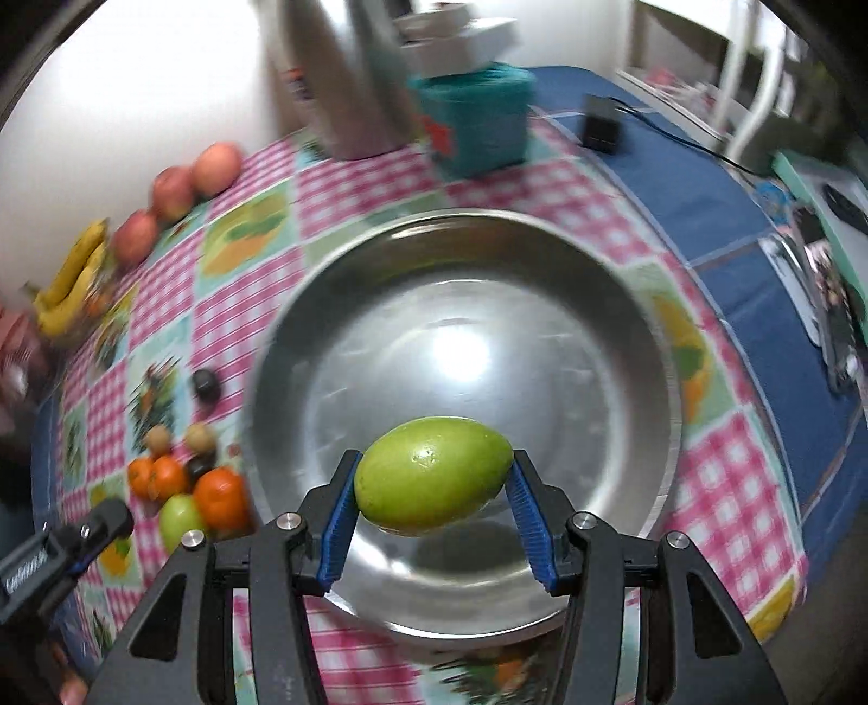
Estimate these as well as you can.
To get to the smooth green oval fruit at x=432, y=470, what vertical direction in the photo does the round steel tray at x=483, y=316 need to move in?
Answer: Down.
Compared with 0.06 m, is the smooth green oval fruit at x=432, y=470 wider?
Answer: No.
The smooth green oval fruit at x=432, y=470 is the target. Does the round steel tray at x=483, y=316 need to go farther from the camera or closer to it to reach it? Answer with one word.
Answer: Closer.
